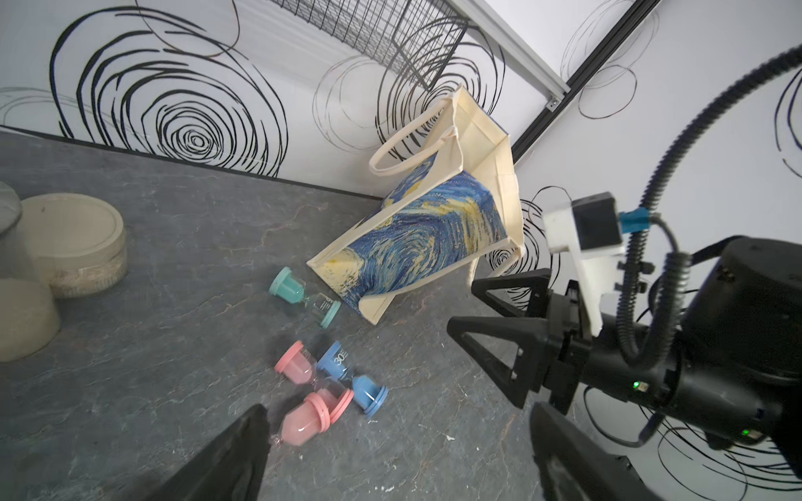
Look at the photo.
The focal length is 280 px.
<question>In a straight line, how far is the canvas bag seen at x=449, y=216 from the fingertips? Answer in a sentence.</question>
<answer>The distance from the fingertips to the canvas bag is 32.7cm.</answer>
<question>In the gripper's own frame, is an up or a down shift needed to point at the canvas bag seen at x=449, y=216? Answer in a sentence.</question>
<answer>For pointing at the canvas bag seen at x=449, y=216, the required vertical shift in the gripper's frame is down.</answer>
